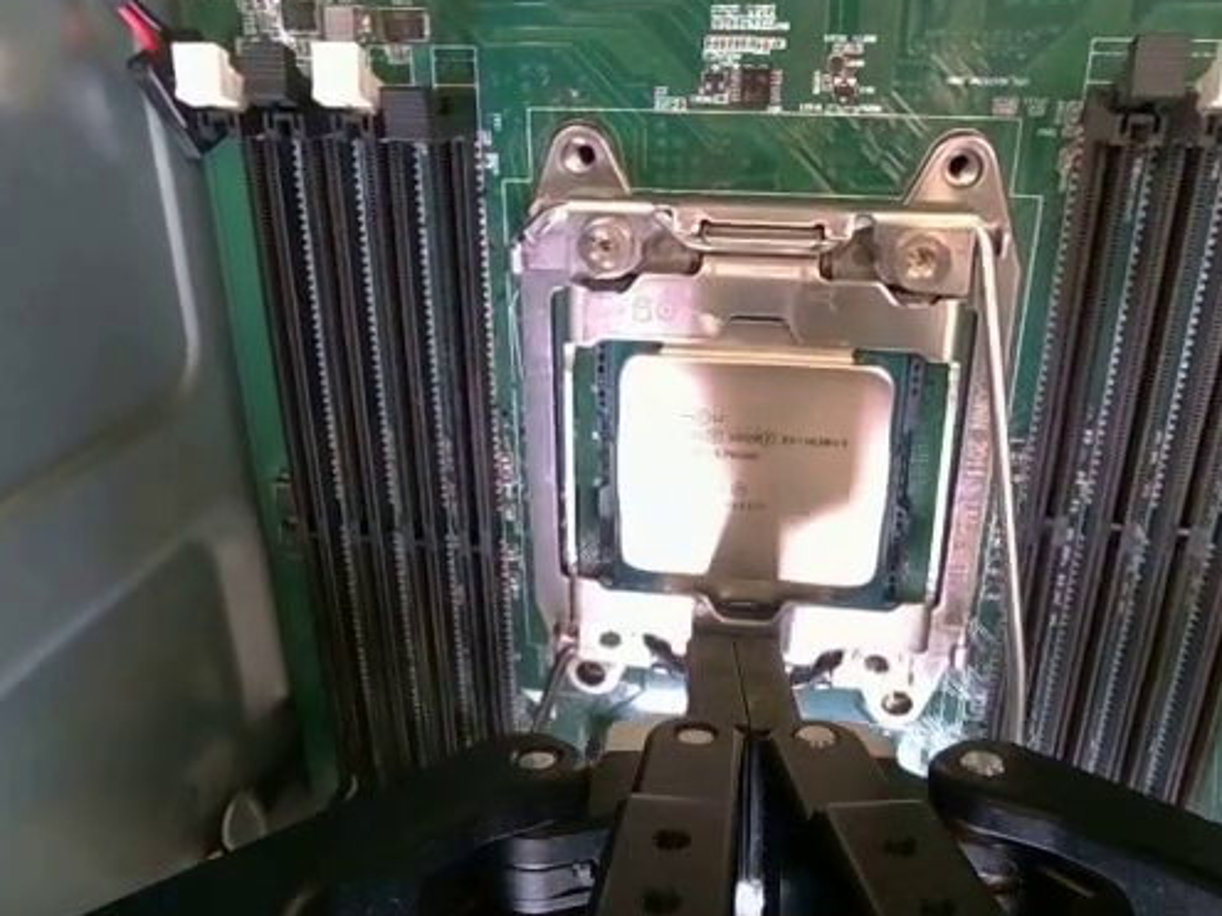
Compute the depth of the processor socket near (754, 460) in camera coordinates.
15.5 cm
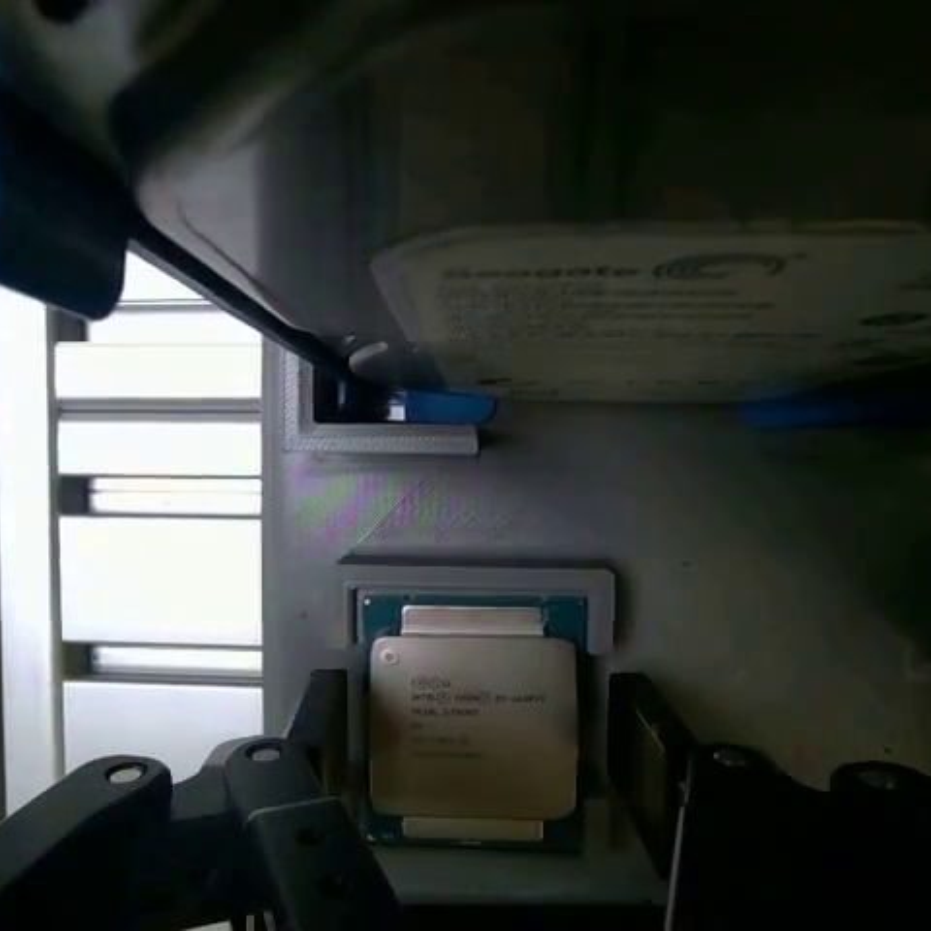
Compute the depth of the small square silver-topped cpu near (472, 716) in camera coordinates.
15.0 cm
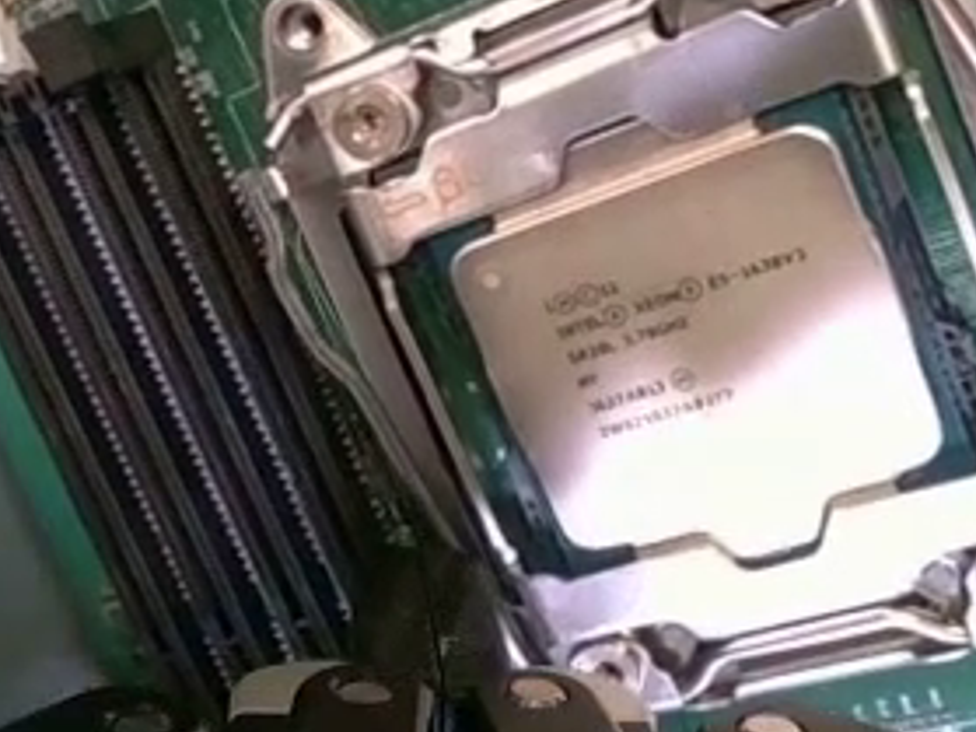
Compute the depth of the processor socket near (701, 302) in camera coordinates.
14.5 cm
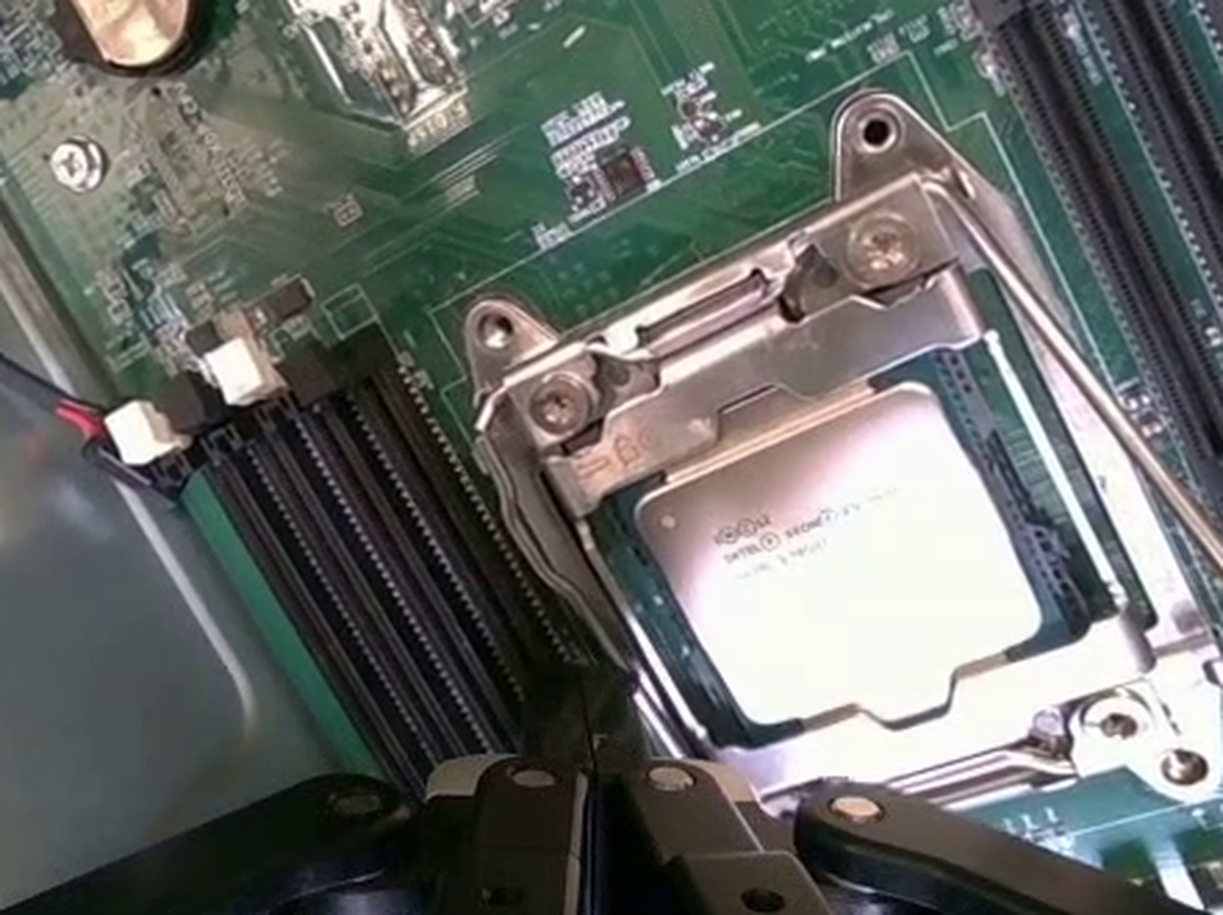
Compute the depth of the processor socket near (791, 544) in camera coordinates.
14.6 cm
